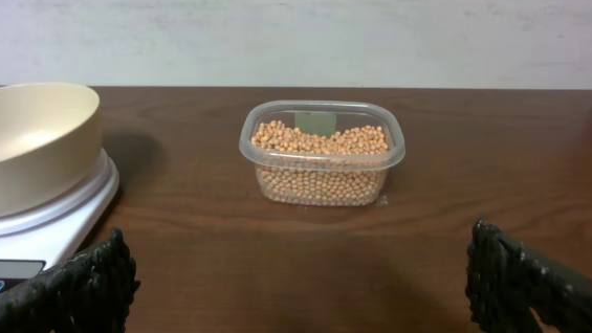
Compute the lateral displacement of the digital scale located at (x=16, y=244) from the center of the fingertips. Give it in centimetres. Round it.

23 centimeters left to line up with the digital scale.

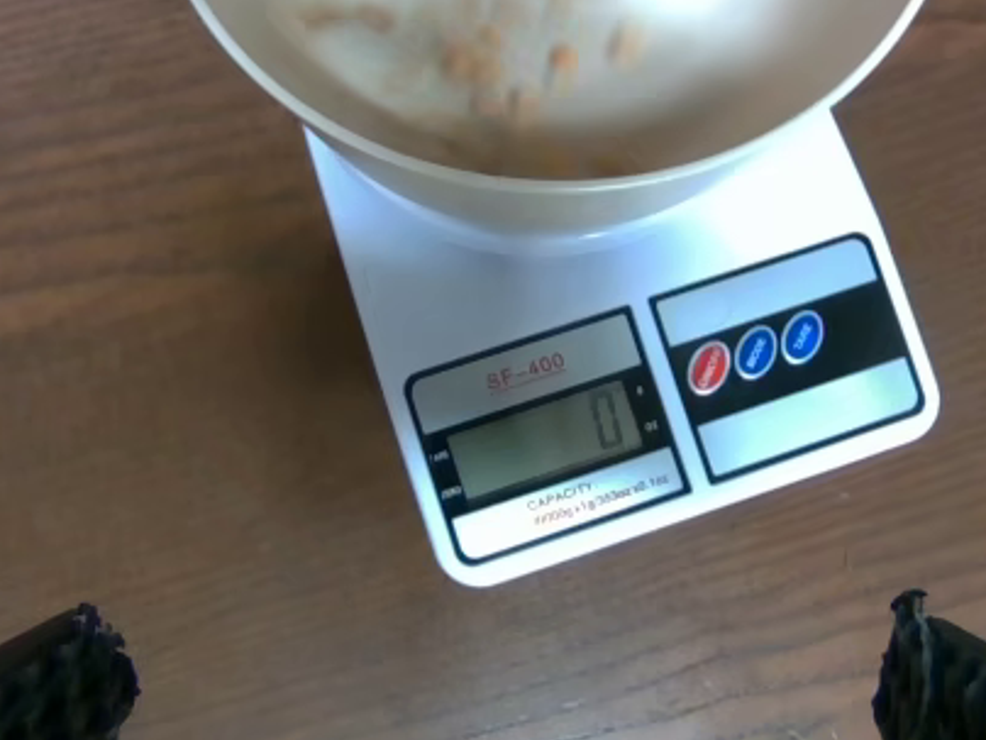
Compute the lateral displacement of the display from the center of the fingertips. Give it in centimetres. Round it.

2 centimeters right to line up with the display.

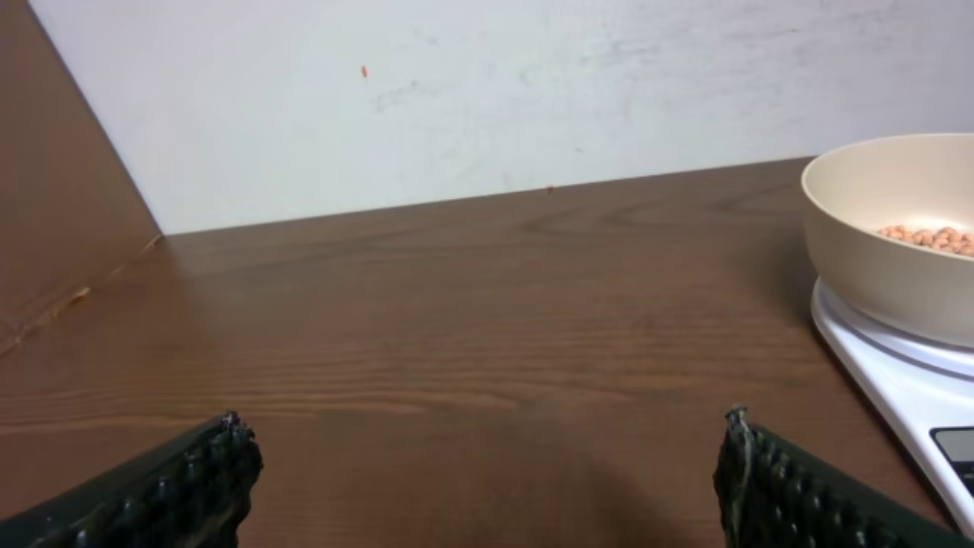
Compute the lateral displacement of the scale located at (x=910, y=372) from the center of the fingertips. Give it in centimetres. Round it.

23 centimeters right to line up with the scale.

